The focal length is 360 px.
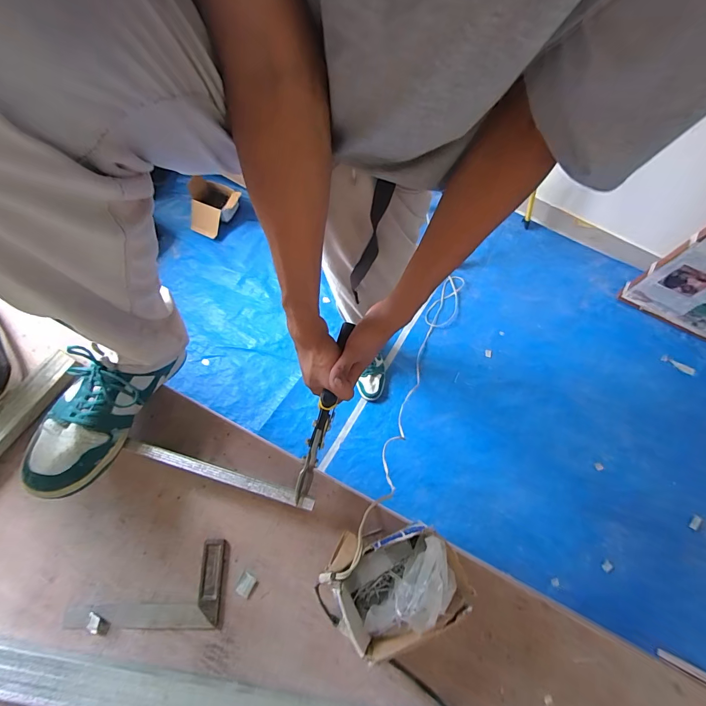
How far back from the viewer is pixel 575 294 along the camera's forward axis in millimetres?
1433

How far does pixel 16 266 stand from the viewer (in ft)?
0.801

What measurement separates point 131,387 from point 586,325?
1.531m

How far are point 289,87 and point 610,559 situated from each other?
142.7cm

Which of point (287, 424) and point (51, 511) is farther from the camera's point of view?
point (287, 424)

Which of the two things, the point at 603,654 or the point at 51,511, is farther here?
the point at 51,511

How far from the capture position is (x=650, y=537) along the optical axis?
1128 millimetres

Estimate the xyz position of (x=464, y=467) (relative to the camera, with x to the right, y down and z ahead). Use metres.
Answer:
(0.367, 0.380, 1.207)

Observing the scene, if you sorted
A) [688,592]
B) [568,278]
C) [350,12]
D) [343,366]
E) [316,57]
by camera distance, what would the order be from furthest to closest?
[568,278], [688,592], [343,366], [316,57], [350,12]

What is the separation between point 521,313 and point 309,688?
1.340m

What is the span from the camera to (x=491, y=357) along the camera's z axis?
52.58 inches

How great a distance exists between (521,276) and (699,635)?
1.265 metres

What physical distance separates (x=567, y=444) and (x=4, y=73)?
1.462m

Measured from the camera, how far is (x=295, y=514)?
0.513 m

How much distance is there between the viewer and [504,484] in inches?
46.15

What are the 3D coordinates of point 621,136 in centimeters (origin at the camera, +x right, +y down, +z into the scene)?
(18.5, -15.0, 25.5)

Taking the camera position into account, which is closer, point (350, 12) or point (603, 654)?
point (350, 12)

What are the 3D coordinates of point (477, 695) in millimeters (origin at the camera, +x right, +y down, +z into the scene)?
(150, 414, 438)

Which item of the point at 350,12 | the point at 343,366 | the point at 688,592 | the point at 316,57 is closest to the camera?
the point at 350,12

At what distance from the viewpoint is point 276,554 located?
496 mm

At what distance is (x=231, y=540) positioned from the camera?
500 millimetres

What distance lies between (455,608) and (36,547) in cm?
55.9

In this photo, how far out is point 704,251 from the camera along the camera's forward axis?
1.100 metres
